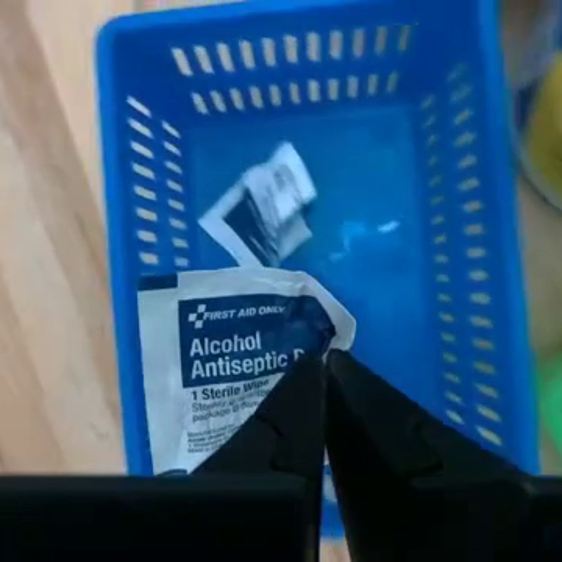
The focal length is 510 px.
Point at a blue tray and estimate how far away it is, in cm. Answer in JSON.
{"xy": [456, 297], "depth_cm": 16.5}
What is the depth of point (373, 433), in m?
0.069
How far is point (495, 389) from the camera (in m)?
0.145
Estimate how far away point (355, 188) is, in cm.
19.1
